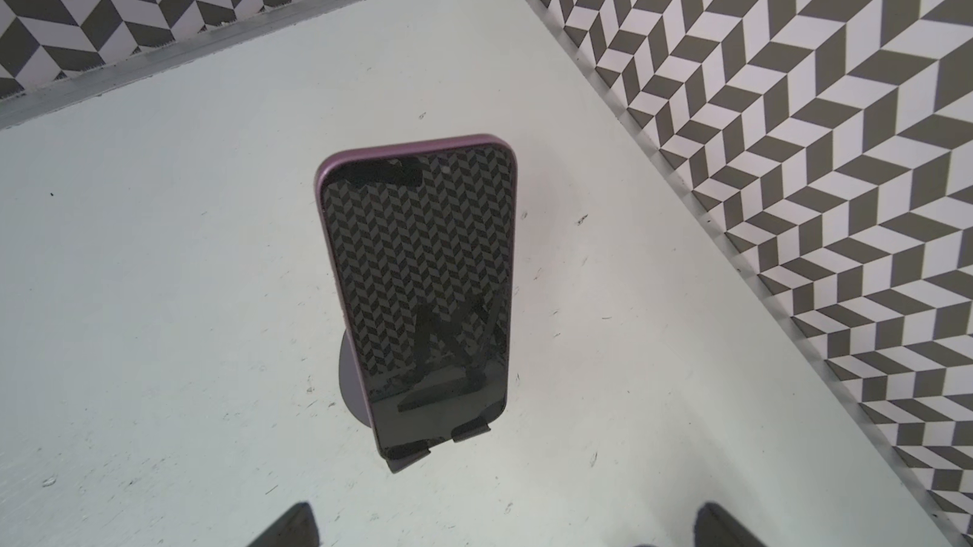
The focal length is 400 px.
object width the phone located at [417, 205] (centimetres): 7.1
